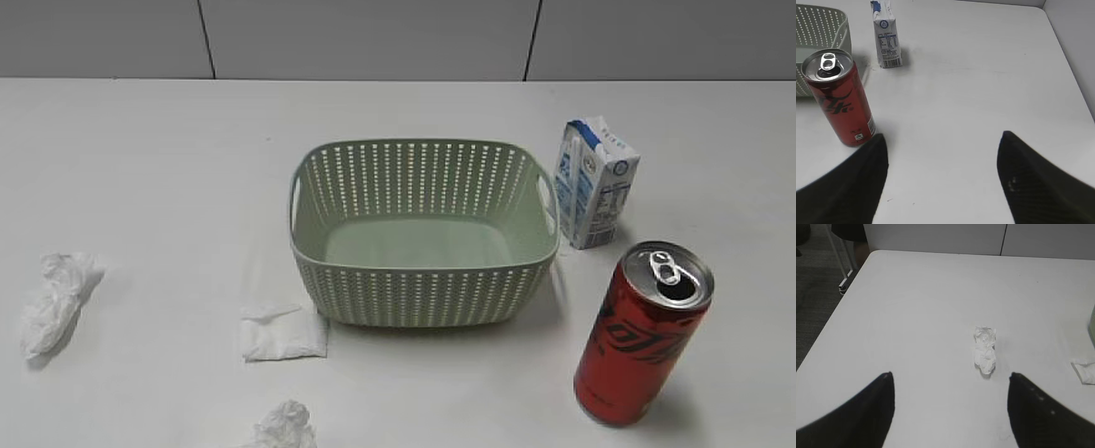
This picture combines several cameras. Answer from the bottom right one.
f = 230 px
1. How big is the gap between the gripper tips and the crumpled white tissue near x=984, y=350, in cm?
about 29.3 centimetres
